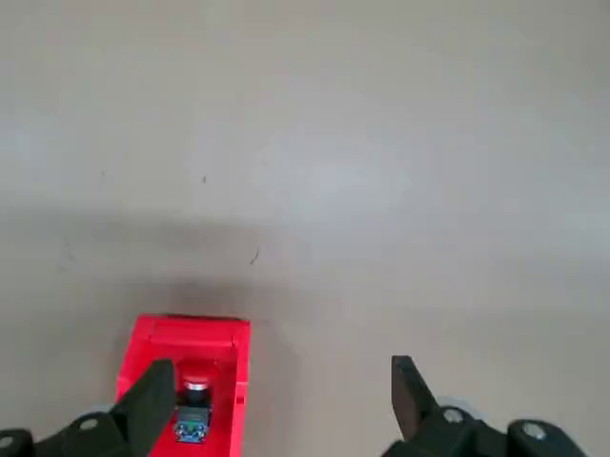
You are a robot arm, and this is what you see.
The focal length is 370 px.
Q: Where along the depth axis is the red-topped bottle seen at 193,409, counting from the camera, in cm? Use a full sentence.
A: The distance between the lens and the red-topped bottle seen at 193,409 is 39 centimeters.
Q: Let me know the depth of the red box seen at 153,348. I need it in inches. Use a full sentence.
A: The red box seen at 153,348 lies at roughly 14 inches from the camera.
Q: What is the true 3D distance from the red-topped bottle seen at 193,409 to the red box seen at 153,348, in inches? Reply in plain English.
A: Straight-line distance, the red-topped bottle seen at 193,409 to the red box seen at 153,348: 3 inches.
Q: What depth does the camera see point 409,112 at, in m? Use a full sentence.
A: Along the camera's viewing axis, point 409,112 is 0.42 meters out.
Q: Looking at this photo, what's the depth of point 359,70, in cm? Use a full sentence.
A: Looking through the camera, point 359,70 is about 41 centimeters away.
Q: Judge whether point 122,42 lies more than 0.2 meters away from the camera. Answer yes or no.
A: yes
